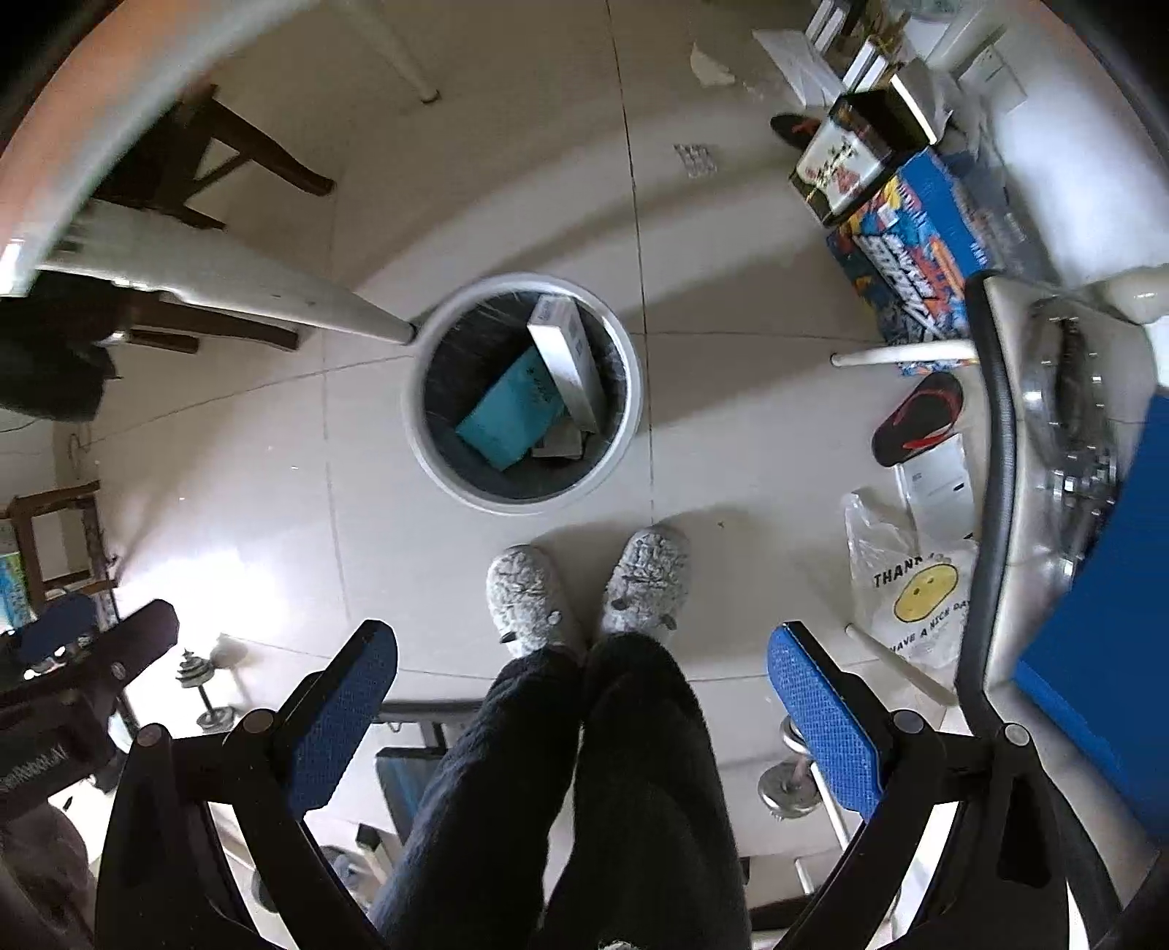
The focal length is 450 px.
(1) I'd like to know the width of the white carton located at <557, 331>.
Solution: 5.2 cm.
